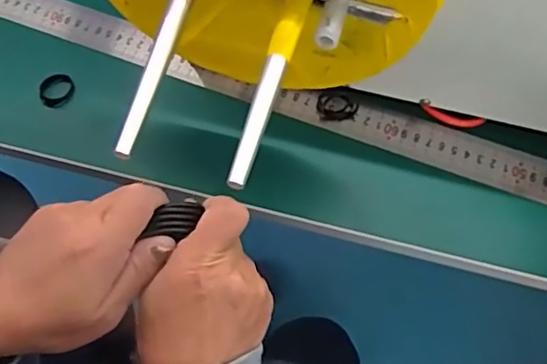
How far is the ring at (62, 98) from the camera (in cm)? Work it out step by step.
Opposite edges: (38, 90), (74, 90)
Actual span ≈ 2.9 cm
Span in the image = 74 - 38 = 36 px
Focal length ≈ 580 px
Distance from the camera = focal length × actual span / span in the image = 580 × 2.9 / 36 = 46.7 cm
